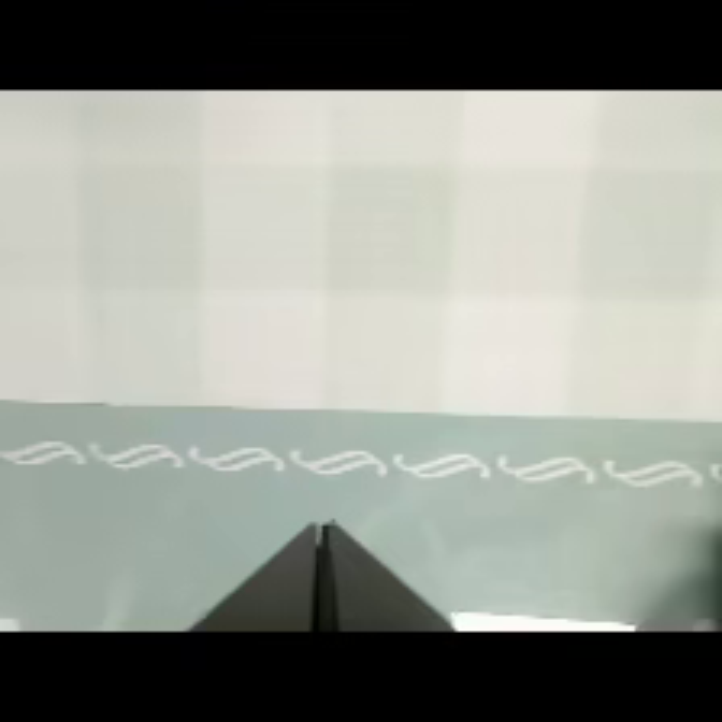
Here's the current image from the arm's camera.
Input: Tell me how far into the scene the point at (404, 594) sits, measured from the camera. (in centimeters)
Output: It's about 14.7 centimeters away.
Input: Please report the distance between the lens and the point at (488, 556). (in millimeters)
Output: Around 289 millimeters.
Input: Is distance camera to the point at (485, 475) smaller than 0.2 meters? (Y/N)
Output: N
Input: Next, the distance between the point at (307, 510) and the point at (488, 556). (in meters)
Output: The distance is about 0.073 meters.
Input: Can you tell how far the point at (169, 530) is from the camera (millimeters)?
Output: Approximately 293 millimeters.
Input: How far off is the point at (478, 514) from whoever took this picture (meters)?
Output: I'd say 0.283 meters.
